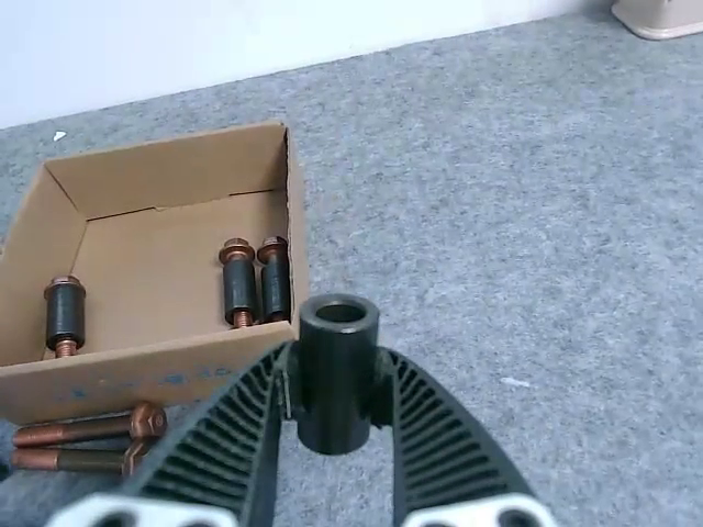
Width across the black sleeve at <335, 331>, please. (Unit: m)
0.016 metres.
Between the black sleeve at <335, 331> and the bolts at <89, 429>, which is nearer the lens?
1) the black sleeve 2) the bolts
1
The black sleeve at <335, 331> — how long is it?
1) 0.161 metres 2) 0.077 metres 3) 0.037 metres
3
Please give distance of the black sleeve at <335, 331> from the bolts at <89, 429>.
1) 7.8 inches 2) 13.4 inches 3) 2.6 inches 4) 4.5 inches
1
